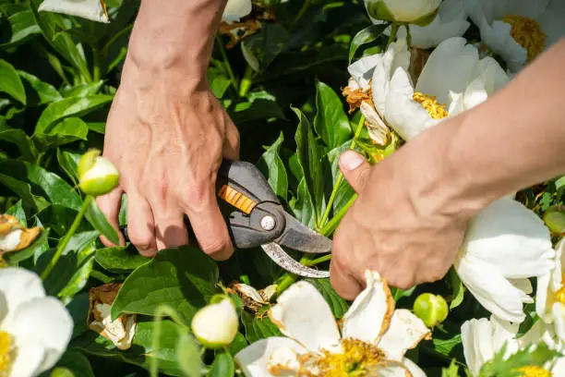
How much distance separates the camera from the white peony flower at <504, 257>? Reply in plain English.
The distance from the camera to the white peony flower at <504, 257> comes out to 77.3 cm.
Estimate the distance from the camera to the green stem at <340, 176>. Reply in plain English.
From the viewpoint of this photo, the green stem at <340, 176> is 89.6 cm away.
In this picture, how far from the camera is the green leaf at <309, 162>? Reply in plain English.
Relative to the camera, the green leaf at <309, 162> sits at a depth of 89.8 cm.
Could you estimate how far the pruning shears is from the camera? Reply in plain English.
From the viewpoint of this photo, the pruning shears are 84.2 cm away.
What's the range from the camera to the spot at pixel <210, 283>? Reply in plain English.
From where the picture was taken, the spot at pixel <210, 283> is about 85.0 cm away.
